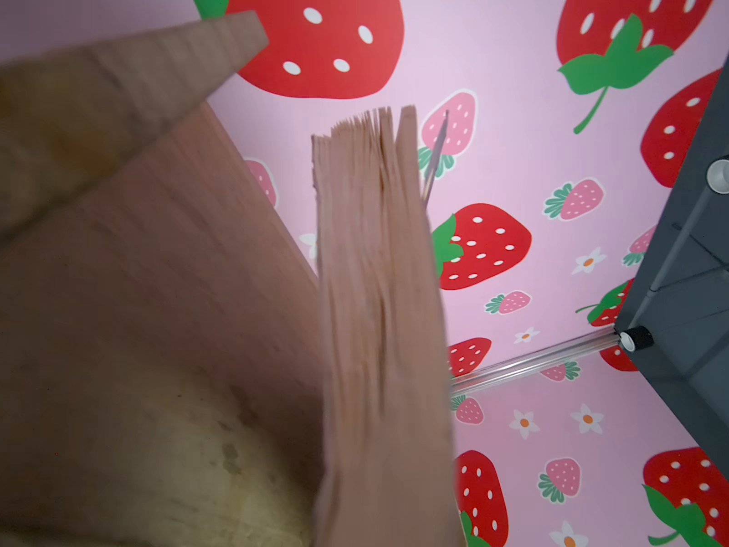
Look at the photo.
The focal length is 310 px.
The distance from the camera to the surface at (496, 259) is 52 centimeters.
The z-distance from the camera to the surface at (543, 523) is 58 centimeters.
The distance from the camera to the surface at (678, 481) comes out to 55 centimeters.
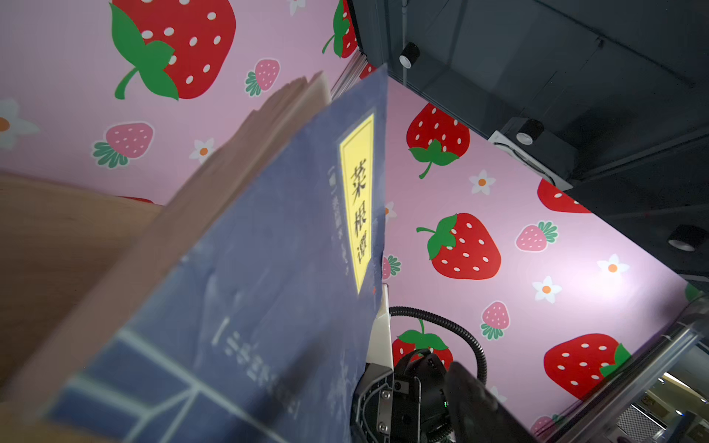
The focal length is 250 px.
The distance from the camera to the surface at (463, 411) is 8 centimeters.
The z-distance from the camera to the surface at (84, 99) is 35 centimeters.
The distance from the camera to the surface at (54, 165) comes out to 37 centimeters.
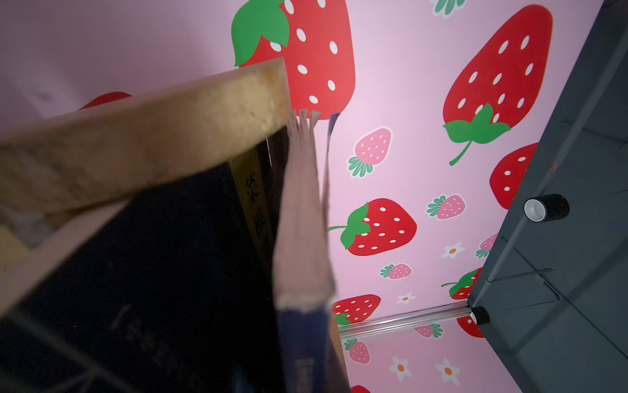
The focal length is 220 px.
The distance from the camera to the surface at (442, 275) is 67 centimeters.
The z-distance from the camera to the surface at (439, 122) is 39 centimeters.
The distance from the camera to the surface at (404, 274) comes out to 64 centimeters.
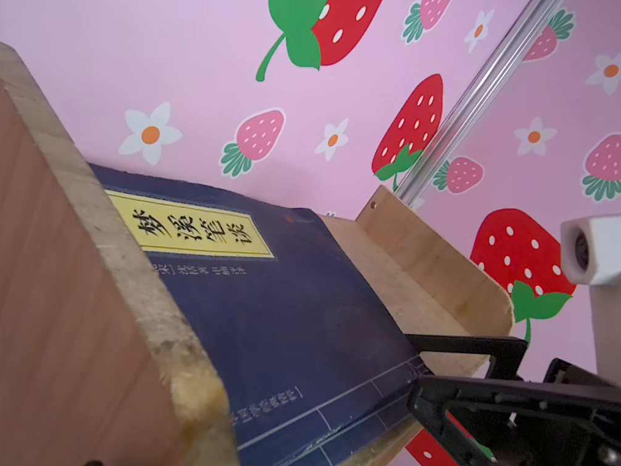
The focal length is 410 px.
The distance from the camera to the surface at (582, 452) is 15 centimeters.
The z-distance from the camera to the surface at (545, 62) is 73 centimeters.
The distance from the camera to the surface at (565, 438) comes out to 16 centimeters.
